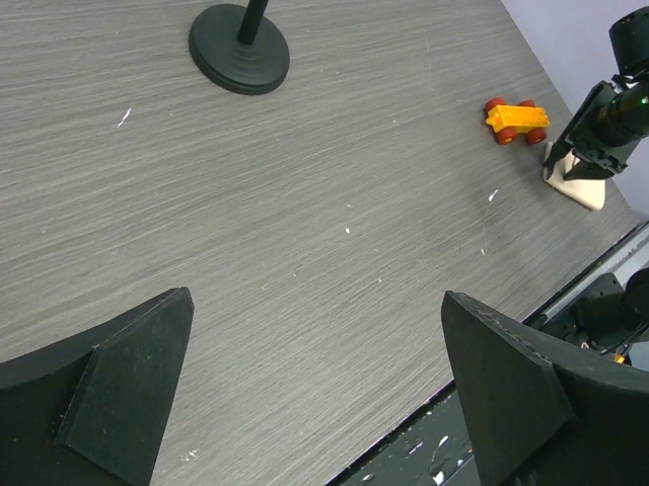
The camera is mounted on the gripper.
How far back from the lens is the surface at (534, 48), in mm? Format: JSON -> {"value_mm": 755}
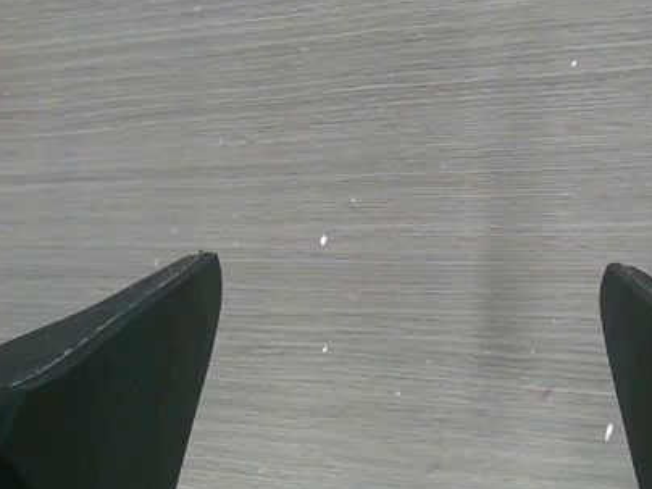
How far back from the lens is the surface at (54, 50), in mm? Format: JSON -> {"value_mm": 513}
